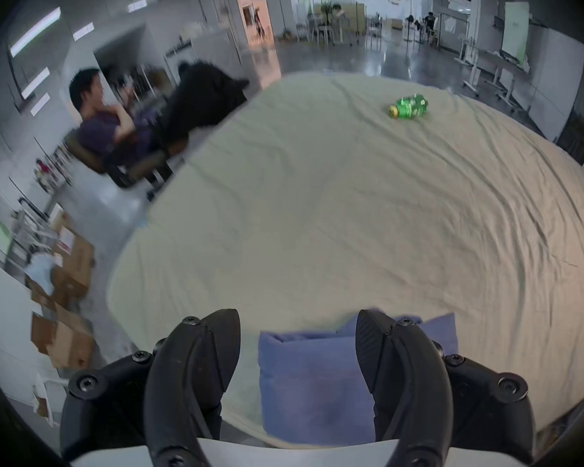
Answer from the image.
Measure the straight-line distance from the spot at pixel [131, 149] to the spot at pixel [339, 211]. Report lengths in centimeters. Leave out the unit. 87.4
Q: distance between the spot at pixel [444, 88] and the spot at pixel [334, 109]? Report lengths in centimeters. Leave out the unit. 260.7
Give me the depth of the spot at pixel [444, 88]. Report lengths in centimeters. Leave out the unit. 159.9
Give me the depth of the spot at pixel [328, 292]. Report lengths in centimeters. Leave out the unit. 26.0
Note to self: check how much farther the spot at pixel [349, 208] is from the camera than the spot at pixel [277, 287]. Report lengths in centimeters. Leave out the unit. 4.8
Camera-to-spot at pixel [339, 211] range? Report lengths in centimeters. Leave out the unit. 32.3
